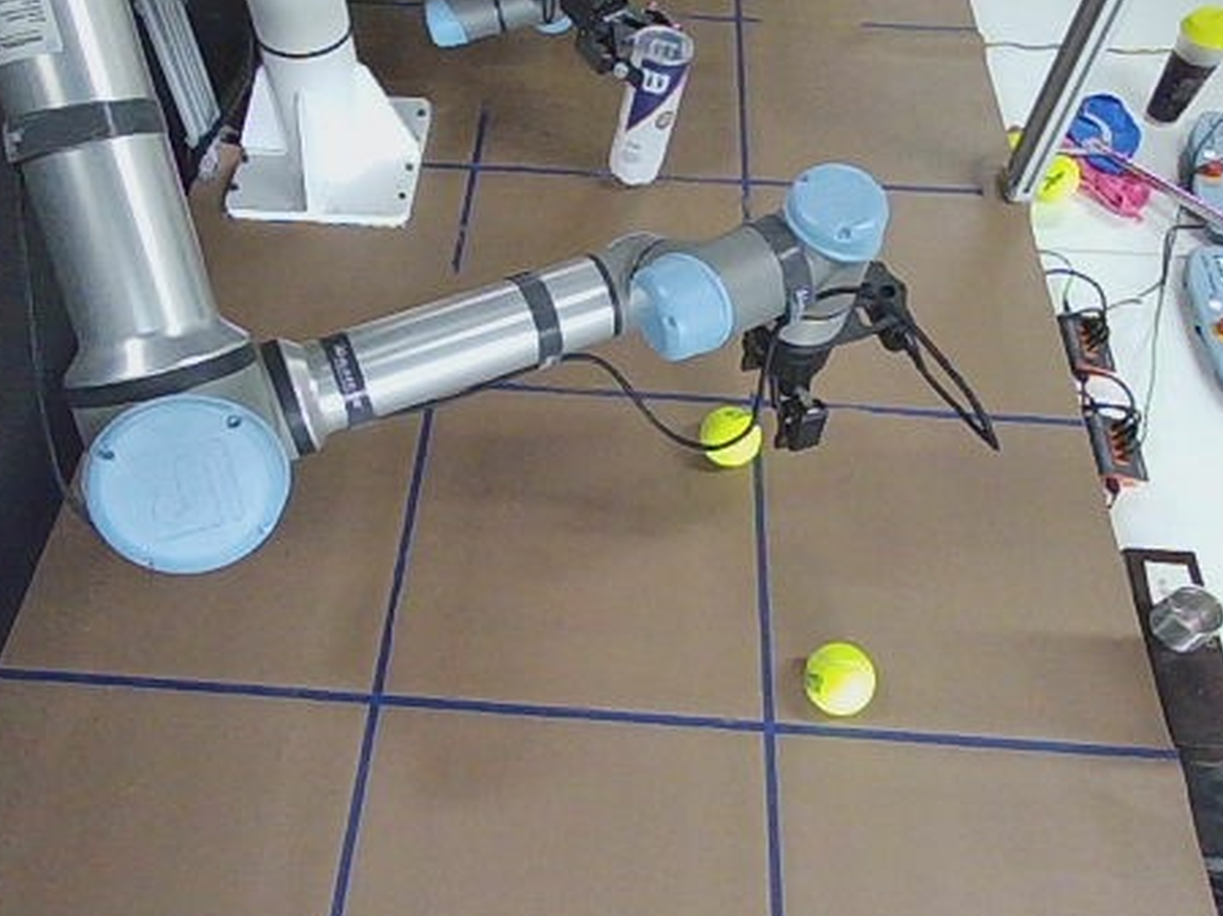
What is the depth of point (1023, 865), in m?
0.931
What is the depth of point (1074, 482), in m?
1.168
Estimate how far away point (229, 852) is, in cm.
93.7
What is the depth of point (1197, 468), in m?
1.304
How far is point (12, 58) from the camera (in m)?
0.559
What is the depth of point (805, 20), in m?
1.695
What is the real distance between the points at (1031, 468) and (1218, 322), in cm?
46.8
